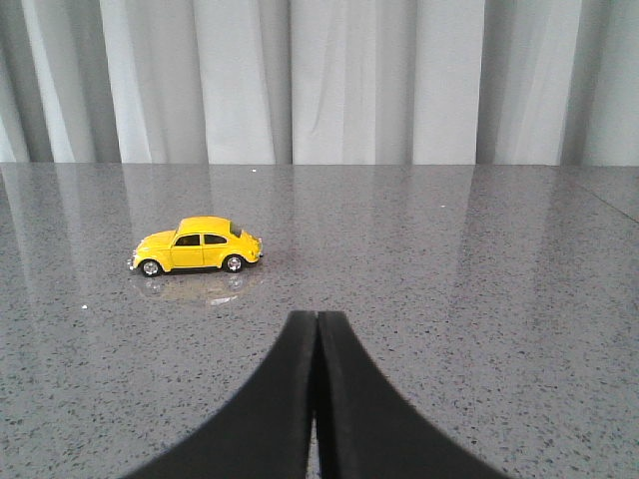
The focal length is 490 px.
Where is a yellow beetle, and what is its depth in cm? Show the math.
Position in the image: (205, 241)
Edge pixels: (137, 247), (261, 242)
Apparent size = sqrt((261 - 137)**2 + (247 - 242)**2) = 124 px
Real size ~ 10.4 cm
Distance = focal length * real size / apparent size = 490 * 10.4 / 124 = 41.1 cm
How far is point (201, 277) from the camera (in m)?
0.41
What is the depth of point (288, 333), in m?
0.10
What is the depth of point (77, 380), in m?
0.29
